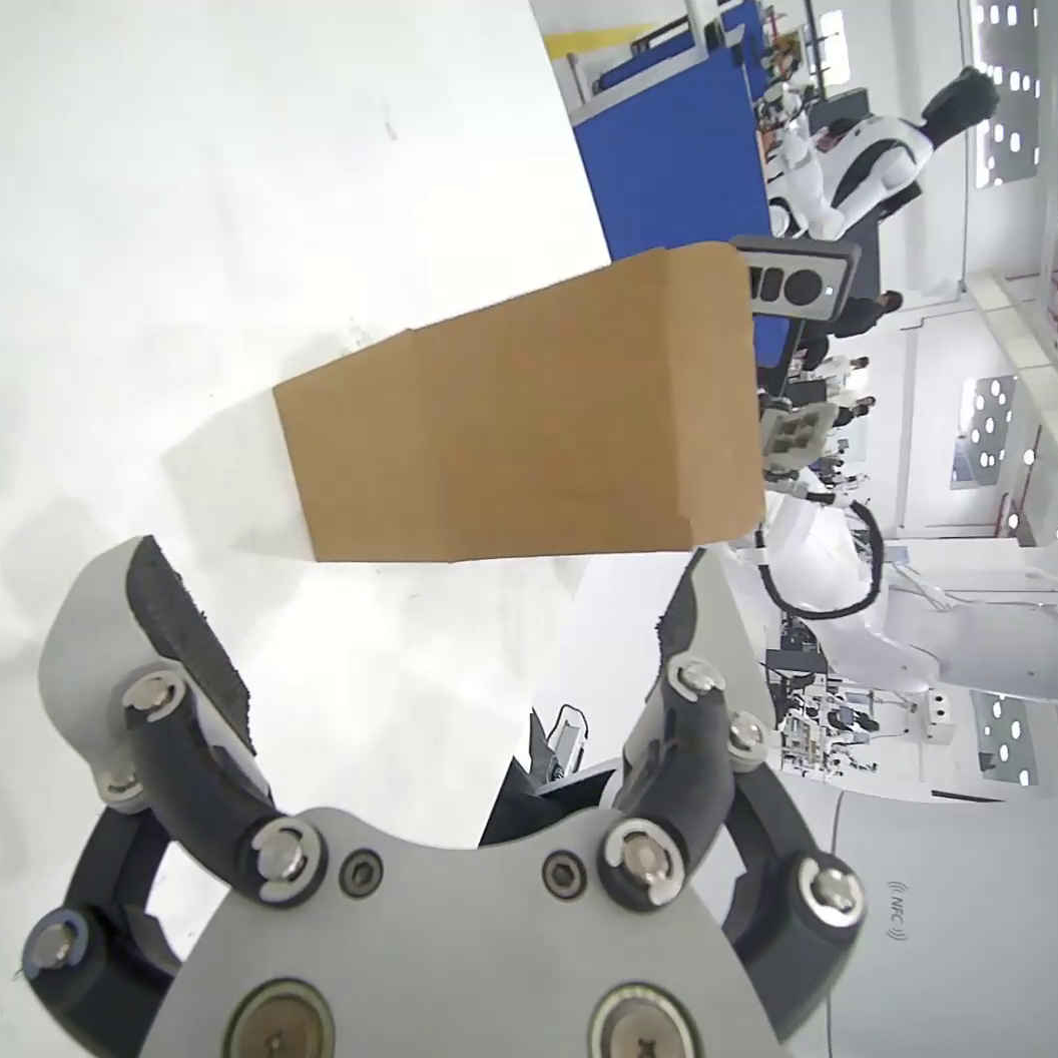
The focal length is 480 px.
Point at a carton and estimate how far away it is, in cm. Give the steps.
Location: (529, 430)
Opposite edges: (503, 303), (566, 554)
Size in pixels = √((566 − 503)² + (554 − 303)²) = 259 px
True size ≈ 7.6 cm
Depth = focal length × true size / size in pixels = 480 × 7.6 / 259 = 14.1 cm
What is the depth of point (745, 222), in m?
0.87
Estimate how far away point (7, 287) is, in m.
0.14
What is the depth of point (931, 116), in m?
1.51
